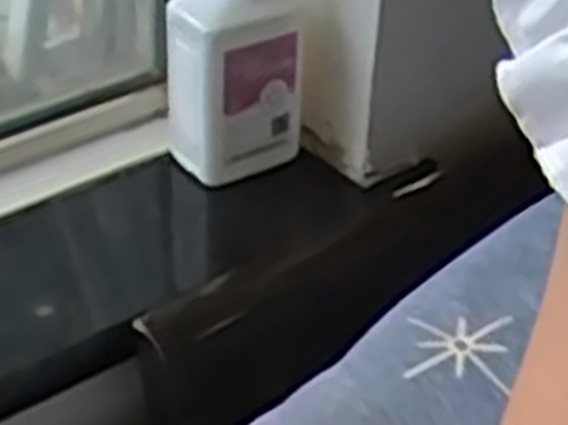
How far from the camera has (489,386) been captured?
47.6 centimetres

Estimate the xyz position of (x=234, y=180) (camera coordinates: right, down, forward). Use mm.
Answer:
(-33, -22, 781)

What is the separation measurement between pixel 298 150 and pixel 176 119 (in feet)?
0.293

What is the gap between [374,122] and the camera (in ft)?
2.462

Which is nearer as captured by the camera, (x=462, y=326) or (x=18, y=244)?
(x=462, y=326)

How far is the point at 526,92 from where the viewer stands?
26.5cm

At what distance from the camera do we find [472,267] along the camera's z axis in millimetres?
539

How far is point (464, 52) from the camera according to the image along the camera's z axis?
0.752 metres

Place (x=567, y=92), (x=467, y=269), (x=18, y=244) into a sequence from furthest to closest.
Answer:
(x=18, y=244) > (x=467, y=269) > (x=567, y=92)

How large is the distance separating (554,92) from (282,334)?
0.450m

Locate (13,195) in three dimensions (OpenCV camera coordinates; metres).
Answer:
(-0.177, -0.011, 0.747)

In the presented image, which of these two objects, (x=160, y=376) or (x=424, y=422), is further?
(x=160, y=376)

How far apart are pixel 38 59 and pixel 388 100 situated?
258 mm

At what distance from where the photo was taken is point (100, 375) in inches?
26.57

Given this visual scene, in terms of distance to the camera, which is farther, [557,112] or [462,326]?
[462,326]

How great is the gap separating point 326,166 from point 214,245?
0.347 ft

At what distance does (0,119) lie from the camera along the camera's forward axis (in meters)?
0.777

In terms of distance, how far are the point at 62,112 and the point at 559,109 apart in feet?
1.889

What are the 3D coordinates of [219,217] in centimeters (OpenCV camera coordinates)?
(-4.4, 0.3, 77.3)

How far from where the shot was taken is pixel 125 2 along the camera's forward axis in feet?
2.866

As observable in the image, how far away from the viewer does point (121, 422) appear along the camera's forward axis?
2.420ft

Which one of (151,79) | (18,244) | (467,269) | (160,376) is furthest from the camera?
(151,79)
